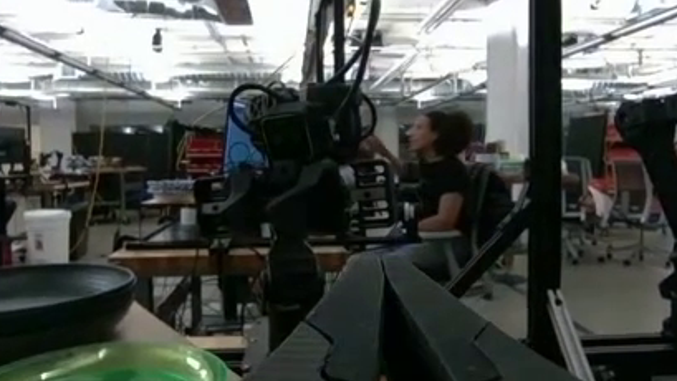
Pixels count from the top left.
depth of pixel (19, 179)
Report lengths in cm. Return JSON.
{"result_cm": 508.0}
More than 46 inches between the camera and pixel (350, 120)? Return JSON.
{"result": false}
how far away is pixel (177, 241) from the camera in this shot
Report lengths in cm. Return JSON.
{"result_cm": 184.0}
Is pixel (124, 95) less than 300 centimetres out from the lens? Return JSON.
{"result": false}
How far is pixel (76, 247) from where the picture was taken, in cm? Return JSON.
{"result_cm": 502.9}
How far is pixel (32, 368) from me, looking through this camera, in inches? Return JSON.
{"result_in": 13.9}
